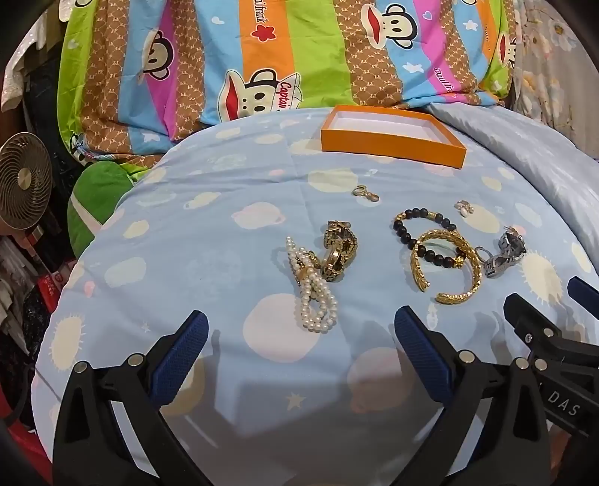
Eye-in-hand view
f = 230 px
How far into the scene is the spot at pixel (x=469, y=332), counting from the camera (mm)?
The spot at pixel (x=469, y=332) sits about 110 mm away.

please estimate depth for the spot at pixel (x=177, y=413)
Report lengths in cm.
Depth: 9.1 cm.

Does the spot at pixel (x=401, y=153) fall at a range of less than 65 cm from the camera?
Yes

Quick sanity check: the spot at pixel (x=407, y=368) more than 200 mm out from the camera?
No

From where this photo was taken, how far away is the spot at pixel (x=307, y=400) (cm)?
It's roughly 9.9 cm from the lens.

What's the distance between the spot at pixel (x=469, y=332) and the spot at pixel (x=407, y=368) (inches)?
Around 2.0 in, point to point.

